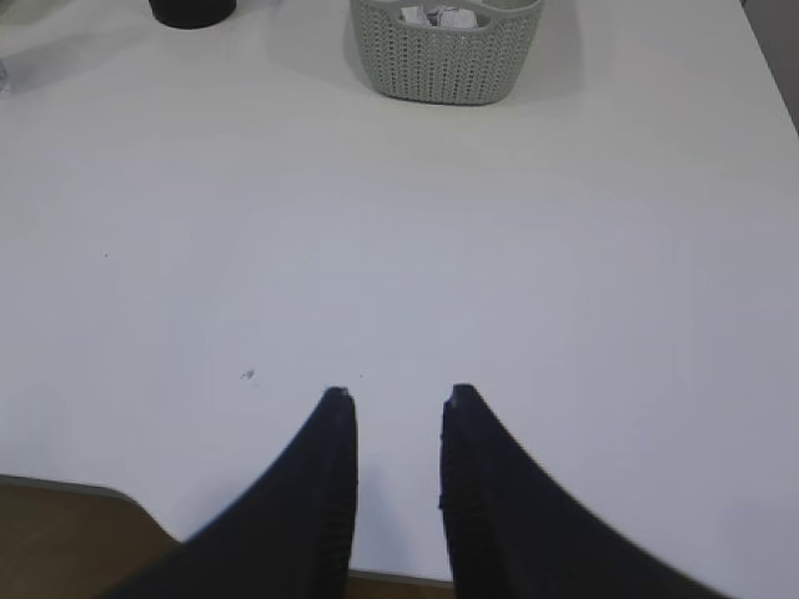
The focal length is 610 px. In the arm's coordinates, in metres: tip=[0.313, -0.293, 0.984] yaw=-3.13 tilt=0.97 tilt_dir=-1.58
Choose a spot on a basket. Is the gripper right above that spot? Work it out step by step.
Basket: pixel (422, 63)
Spot straight below the gripper: (381, 550)
Gap right in the image ≈ 0.032 m
Gap up in the image ≈ 0.343 m
Image right, in the arm's axes = (cos(yaw), sin(yaw)) = (cos(-3.13), sin(-3.13)) = (-1.000, -0.012)
Image up, in the arm's axes = (-sin(yaw), cos(yaw)) = (0.012, -1.000)
Move = gap right × image right + gap up × image up = 0.032 × (-1.000, -0.012) + 0.343 × (0.012, -1.000) = (-0.028, -0.343) m
Goal = tip + move = (0.313, -0.293) + (-0.028, -0.343) = (0.285, -0.636) m
Length of the move = √((-0.028)² + (-0.343)²) = 0.344 m
Lined up (within 0.02 m)? 0.344 ≥ 0.02, so no
